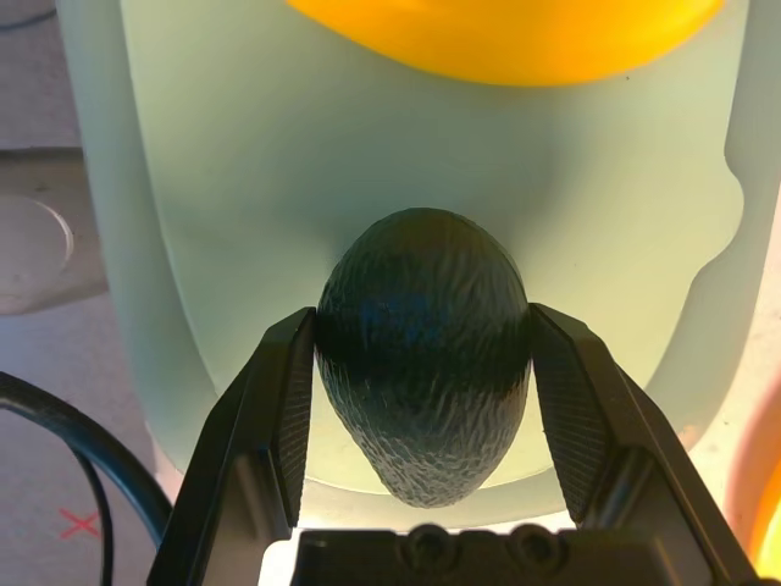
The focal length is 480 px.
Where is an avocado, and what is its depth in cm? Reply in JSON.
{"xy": [421, 326], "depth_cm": 10.8}
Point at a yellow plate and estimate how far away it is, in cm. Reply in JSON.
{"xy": [486, 42], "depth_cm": 12.8}
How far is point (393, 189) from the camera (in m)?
0.148
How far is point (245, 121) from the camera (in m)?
0.141
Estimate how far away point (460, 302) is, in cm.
10.9
